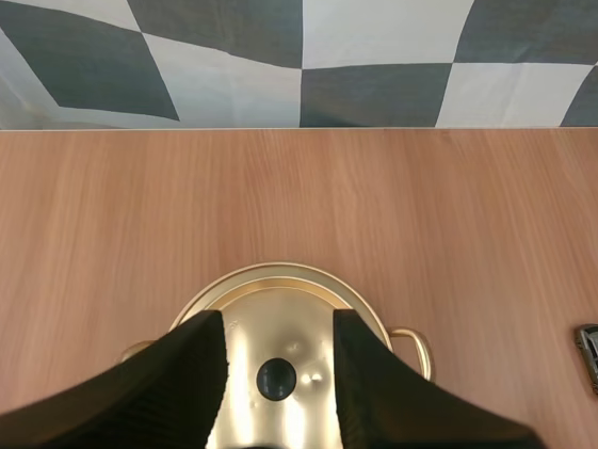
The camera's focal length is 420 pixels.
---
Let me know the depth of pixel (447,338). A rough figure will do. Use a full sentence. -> From the viewpoint of this photo, pixel (447,338) is 38 centimetres away.
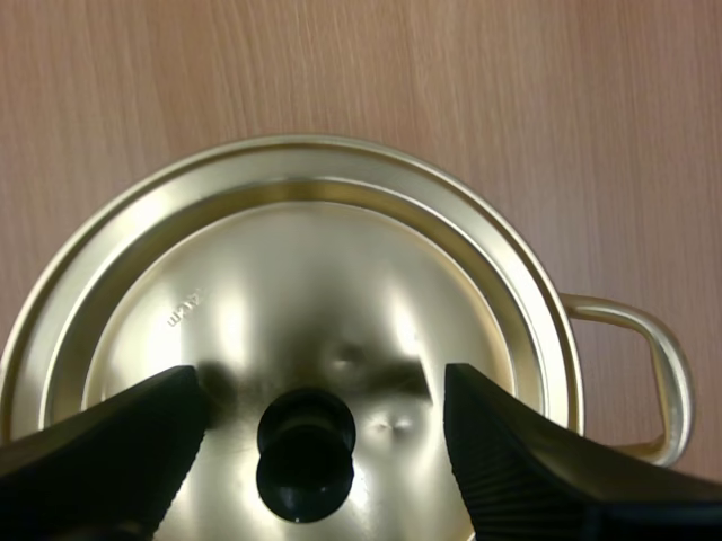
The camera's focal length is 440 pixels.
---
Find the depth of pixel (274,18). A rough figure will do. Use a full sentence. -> Pixel (274,18) has a depth from the camera of 20 centimetres.
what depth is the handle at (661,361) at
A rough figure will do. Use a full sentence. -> The scene depth at the handle at (661,361) is 13 centimetres.
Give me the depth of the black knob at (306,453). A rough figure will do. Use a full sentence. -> Seen from the camera, the black knob at (306,453) lies at a depth of 11 centimetres.
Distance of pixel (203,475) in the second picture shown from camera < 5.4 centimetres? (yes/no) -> No.
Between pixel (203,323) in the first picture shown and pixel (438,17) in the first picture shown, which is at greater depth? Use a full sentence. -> As for pixel (203,323) in the first picture shown and pixel (438,17) in the first picture shown, the farther away is pixel (438,17) in the first picture shown.
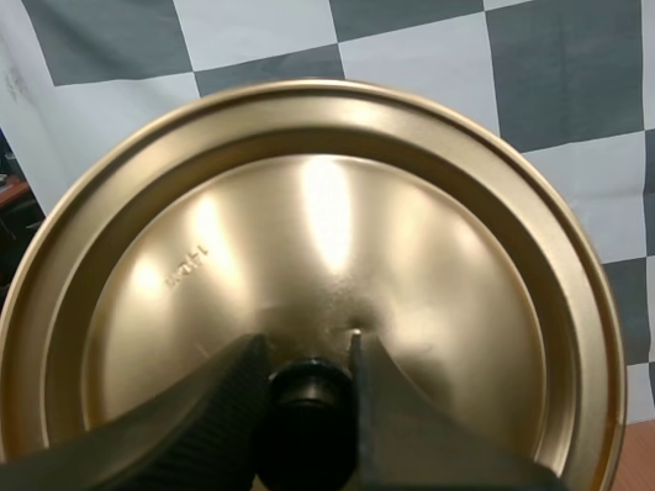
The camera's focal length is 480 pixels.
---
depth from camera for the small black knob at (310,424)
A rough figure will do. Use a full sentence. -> The z-distance from the camera to the small black knob at (310,424) is 11 centimetres.
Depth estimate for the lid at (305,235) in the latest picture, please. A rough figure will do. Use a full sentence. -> The camera sees the lid at (305,235) in the latest picture at a depth of 16 centimetres.
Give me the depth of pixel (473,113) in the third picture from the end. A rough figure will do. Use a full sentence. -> From the lens, pixel (473,113) in the third picture from the end is about 46 centimetres away.
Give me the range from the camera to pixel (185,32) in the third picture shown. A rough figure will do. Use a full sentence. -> By my estimate, pixel (185,32) in the third picture shown is 51 centimetres from the camera.
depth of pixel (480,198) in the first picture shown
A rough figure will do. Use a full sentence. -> Seen from the camera, pixel (480,198) in the first picture shown lies at a depth of 44 centimetres.
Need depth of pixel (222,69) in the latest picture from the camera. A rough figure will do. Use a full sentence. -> The camera sees pixel (222,69) in the latest picture at a depth of 52 centimetres.
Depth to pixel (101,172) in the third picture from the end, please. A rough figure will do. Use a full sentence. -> Pixel (101,172) in the third picture from the end sits 44 centimetres from the camera.
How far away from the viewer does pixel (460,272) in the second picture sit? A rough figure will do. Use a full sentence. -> The image puts pixel (460,272) in the second picture at a depth of 14 centimetres.
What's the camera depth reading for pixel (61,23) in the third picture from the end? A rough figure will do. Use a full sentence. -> By my estimate, pixel (61,23) in the third picture from the end is 41 centimetres from the camera.
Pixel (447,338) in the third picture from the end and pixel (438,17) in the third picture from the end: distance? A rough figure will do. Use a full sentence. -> Between pixel (447,338) in the third picture from the end and pixel (438,17) in the third picture from the end, the distance is 30 centimetres.
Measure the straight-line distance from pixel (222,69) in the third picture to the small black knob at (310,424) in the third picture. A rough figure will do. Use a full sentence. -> A string stretched from pixel (222,69) in the third picture to the small black knob at (310,424) in the third picture would measure 48 centimetres.
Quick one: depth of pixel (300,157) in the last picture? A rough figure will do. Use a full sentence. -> Along the camera's viewing axis, pixel (300,157) in the last picture is 16 centimetres out.
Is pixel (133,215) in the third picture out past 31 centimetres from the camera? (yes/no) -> No.
